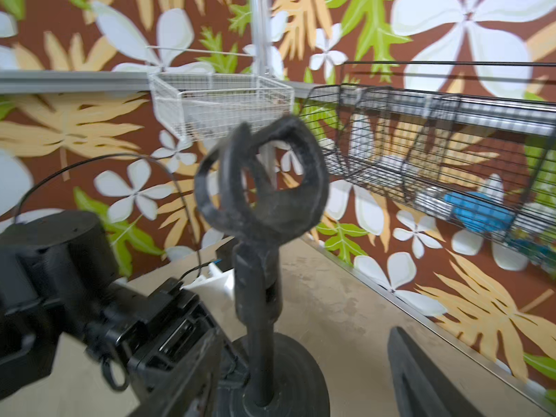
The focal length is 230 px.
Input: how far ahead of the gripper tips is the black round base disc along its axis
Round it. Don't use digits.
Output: four centimetres
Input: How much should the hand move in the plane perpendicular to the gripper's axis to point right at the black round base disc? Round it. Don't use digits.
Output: zero centimetres to the left; twelve centimetres down
